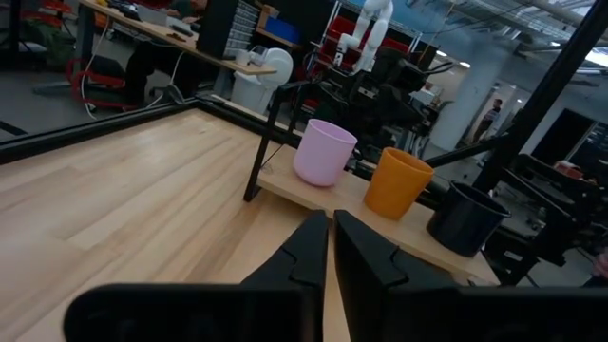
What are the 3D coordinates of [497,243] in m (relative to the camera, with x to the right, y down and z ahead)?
(0.520, 0.190, 0.828)

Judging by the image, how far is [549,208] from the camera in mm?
740

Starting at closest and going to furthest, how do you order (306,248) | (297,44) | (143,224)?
(306,248)
(143,224)
(297,44)

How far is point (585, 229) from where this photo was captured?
760 millimetres

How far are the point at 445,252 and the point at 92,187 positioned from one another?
508mm

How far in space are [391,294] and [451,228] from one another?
1.671 feet

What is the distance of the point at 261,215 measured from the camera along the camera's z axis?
0.460 metres

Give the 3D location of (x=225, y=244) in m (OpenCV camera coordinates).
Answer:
(-0.097, 0.086, 0.372)

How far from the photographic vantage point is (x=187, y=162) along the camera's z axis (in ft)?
1.682

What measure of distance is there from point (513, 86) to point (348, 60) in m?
2.938

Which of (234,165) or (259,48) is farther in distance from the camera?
(259,48)

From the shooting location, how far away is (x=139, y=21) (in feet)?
6.775

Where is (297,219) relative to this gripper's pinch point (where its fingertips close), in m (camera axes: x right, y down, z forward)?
(-0.023, 0.054, 0.381)

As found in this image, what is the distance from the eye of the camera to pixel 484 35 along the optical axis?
418.1 cm

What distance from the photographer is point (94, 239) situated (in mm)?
302

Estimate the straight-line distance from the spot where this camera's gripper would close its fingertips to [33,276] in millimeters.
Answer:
276

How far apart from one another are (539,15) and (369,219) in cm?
480.9

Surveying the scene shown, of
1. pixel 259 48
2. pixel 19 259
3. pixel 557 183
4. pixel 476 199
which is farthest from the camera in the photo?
pixel 259 48

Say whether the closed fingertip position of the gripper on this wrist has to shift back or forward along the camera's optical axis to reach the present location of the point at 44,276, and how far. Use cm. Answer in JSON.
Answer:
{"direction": "forward", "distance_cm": 14.1}

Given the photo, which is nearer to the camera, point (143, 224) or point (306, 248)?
point (306, 248)

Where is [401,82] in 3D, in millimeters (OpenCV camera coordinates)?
(186, -179, 598)

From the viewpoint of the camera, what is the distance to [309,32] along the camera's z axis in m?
3.654

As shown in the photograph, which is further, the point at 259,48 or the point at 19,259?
the point at 259,48

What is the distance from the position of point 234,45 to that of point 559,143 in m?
4.518

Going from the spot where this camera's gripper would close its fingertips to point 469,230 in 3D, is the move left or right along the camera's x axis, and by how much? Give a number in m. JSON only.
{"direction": "right", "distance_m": 0.255}

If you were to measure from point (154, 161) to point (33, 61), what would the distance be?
2995 millimetres

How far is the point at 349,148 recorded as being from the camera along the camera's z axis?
19.47 inches
